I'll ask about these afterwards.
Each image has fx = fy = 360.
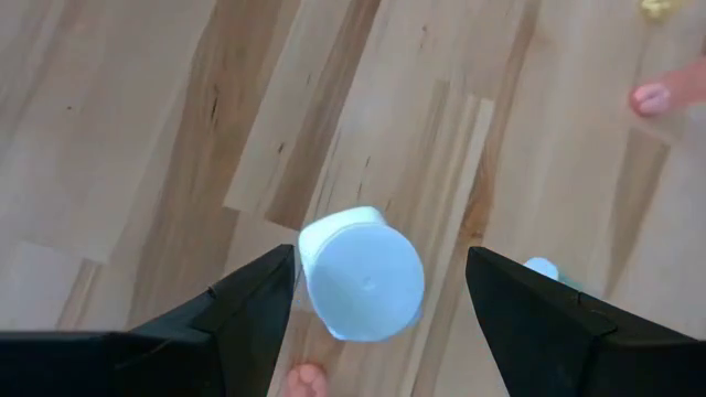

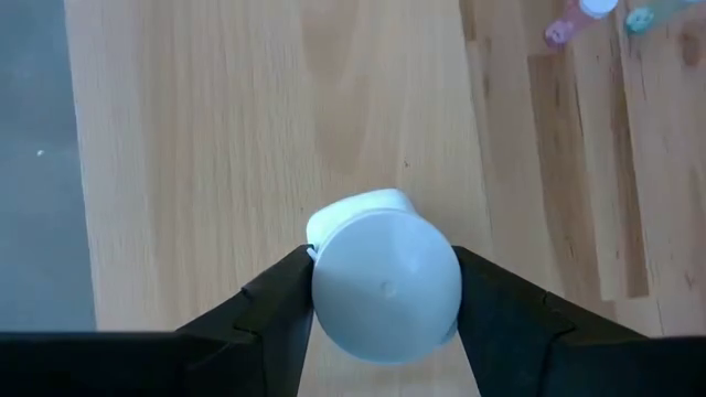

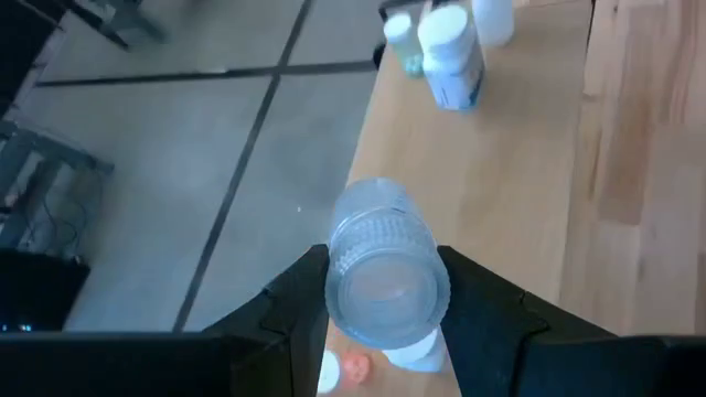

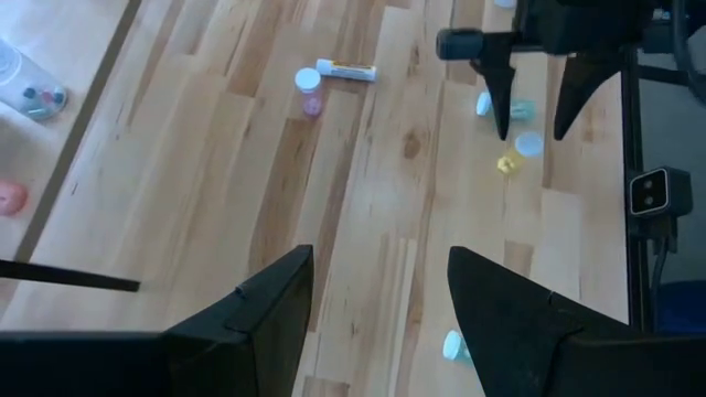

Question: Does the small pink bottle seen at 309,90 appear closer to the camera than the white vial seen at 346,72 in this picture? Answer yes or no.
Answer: Yes

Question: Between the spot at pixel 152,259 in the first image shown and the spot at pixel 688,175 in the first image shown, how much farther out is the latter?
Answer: by 5.1 centimeters

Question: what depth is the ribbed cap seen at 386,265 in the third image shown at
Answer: It's 8.6 centimeters away.

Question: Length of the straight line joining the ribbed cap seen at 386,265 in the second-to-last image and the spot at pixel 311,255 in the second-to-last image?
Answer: Approximately 2.2 centimeters.

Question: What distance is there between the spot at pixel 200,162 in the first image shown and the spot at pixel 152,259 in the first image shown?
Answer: I get 5.6 centimeters.

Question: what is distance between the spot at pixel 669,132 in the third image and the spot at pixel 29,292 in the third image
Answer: Close to 294.5 centimeters.

